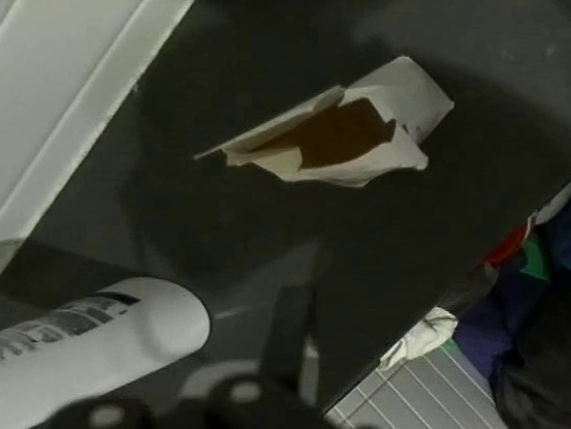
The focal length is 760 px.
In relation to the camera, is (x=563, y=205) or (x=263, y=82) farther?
(x=563, y=205)

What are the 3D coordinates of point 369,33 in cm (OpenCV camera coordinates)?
(4.1, -8.9, 37.1)

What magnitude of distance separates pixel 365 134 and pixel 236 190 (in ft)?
0.533

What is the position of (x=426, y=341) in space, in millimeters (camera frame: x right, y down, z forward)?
(187, 168, 979)

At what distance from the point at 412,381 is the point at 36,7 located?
0.978 metres

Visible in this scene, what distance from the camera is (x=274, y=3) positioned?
1.296 ft

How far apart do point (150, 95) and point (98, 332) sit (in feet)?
0.462

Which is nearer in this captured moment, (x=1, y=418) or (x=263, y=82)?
(x=1, y=418)

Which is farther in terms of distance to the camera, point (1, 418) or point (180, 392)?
point (180, 392)

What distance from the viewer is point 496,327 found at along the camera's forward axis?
1.318 m

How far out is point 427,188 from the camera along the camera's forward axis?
1.191 feet

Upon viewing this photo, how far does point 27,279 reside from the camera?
1.619ft

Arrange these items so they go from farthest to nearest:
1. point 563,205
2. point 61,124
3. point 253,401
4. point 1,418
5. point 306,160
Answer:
point 563,205, point 61,124, point 1,418, point 306,160, point 253,401

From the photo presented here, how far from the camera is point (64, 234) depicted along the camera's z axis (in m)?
0.477

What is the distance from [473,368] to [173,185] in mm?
1048

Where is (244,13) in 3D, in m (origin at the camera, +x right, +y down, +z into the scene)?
(-0.020, -0.105, 0.405)

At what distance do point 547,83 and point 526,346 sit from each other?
1024 millimetres

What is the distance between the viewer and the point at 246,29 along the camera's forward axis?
1.328 feet

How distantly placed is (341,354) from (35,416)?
0.487ft

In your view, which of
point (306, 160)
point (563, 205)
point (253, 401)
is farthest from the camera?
point (563, 205)

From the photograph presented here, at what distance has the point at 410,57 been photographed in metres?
0.361

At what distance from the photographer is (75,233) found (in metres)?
0.472

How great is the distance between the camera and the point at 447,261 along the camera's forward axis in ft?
1.184
